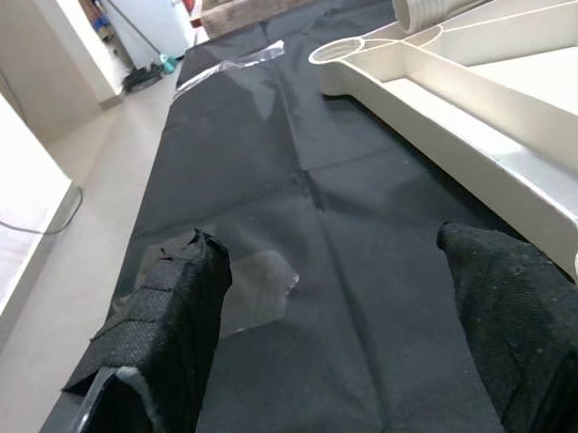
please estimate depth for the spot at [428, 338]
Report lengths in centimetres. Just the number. 19.5
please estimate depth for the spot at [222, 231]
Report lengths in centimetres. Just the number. 31.3
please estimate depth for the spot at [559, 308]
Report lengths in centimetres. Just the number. 6.4
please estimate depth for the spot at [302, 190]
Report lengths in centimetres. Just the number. 32.0
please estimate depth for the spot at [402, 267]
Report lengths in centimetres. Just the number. 23.1
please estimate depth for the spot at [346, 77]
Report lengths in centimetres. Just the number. 40.4
